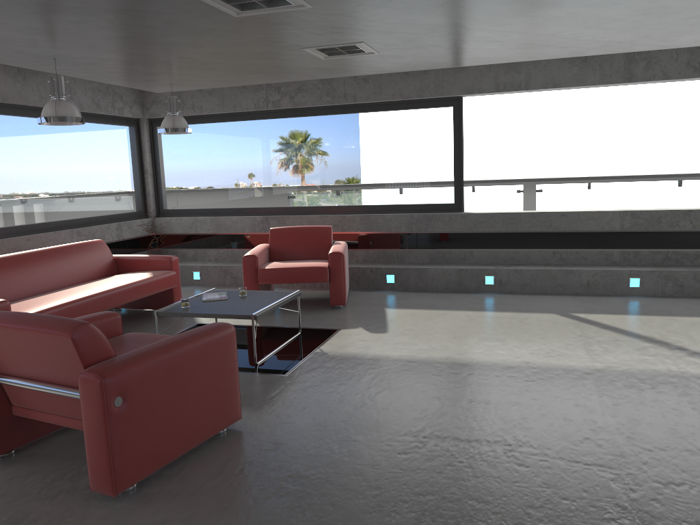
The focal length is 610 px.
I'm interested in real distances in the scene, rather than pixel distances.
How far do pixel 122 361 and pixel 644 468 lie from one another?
2.71 m

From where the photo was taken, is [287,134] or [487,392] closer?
[487,392]

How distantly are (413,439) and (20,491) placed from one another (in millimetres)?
2116

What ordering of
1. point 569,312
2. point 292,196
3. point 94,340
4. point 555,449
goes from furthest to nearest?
point 292,196
point 569,312
point 555,449
point 94,340

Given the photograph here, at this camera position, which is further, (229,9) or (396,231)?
(396,231)

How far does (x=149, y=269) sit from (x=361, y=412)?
4018mm

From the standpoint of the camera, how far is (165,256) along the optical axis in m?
7.01

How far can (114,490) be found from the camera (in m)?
2.95

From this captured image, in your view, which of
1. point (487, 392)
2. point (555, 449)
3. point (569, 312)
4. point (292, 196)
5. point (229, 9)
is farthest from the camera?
point (292, 196)

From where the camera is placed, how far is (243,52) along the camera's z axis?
5371mm

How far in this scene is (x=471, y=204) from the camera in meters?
10.3

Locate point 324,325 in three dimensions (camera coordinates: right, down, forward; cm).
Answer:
(-26, 65, 624)

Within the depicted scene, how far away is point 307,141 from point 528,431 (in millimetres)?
5909

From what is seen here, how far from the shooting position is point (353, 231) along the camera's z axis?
838 cm

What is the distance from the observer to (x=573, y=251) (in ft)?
24.9

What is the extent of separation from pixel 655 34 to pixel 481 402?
3638mm

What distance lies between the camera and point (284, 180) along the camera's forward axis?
345 inches

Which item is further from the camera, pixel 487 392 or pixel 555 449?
pixel 487 392

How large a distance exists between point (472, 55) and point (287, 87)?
316 cm

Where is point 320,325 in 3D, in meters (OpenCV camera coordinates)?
(-0.31, 0.65, 6.25)

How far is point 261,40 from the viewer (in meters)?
4.93

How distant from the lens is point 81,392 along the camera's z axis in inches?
115

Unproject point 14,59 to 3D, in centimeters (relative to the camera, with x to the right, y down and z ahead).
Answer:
(-292, -177, 529)
